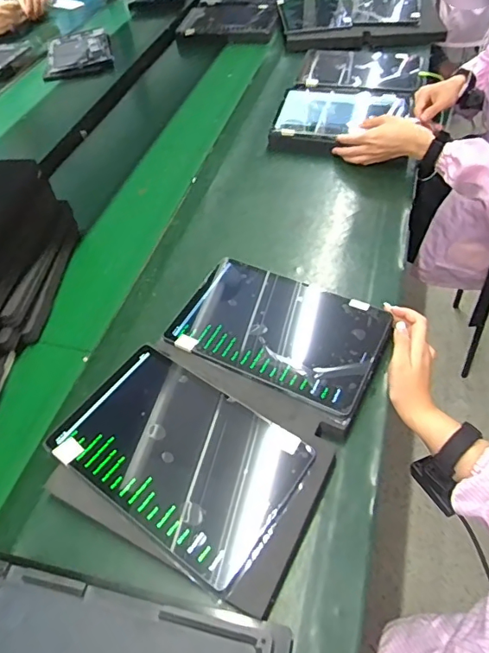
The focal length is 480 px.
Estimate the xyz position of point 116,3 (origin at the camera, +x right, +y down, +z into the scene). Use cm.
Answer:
(-43.5, -109.7, 162.5)

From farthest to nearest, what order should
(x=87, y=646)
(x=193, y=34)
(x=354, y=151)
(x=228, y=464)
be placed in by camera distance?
1. (x=193, y=34)
2. (x=354, y=151)
3. (x=228, y=464)
4. (x=87, y=646)

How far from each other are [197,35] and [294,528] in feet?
4.356

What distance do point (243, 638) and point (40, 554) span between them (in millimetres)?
226

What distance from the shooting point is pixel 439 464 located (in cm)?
55.8

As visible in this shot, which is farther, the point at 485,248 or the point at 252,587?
the point at 485,248

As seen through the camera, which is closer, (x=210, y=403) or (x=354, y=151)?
(x=210, y=403)

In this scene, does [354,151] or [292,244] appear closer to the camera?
[292,244]

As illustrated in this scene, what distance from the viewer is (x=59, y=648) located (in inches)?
16.56

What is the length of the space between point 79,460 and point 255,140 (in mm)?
742

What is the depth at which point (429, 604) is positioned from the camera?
3.601ft

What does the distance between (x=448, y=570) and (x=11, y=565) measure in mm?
1020

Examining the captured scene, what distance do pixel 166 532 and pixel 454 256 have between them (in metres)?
0.909

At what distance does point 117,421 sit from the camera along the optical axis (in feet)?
1.780

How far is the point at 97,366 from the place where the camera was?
2.126 ft

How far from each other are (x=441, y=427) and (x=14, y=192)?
639 mm

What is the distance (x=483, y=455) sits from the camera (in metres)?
0.525

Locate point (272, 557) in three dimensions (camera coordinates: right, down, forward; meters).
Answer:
(0.027, 0.220, 0.456)

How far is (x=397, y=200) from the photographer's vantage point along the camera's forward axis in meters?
0.836

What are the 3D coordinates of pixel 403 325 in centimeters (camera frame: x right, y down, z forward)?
(19.8, -0.2, 59.9)

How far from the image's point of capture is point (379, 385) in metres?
0.602

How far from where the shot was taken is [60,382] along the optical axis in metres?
0.651

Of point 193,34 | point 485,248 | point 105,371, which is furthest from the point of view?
point 193,34
